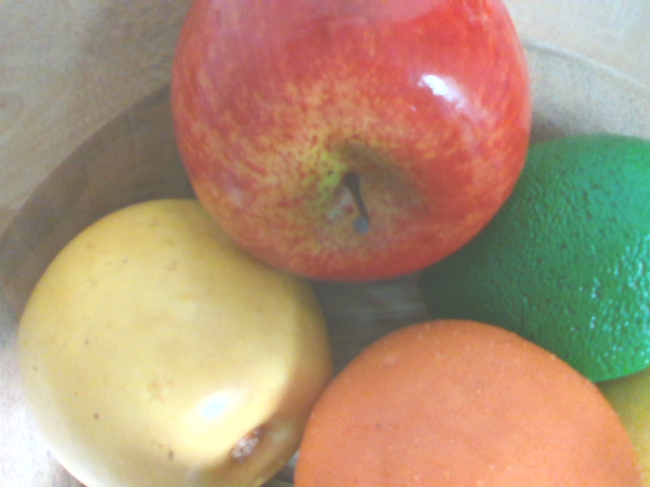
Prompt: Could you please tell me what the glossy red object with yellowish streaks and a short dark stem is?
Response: An apple

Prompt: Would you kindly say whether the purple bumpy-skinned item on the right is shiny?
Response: It's shiny, but green, not purple

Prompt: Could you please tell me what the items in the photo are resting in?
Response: A wooden bowl

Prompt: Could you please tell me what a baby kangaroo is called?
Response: A baby kangaroo is called a joey.

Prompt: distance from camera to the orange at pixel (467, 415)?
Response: 4.7 in

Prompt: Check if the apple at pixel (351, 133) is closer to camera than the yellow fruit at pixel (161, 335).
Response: yes

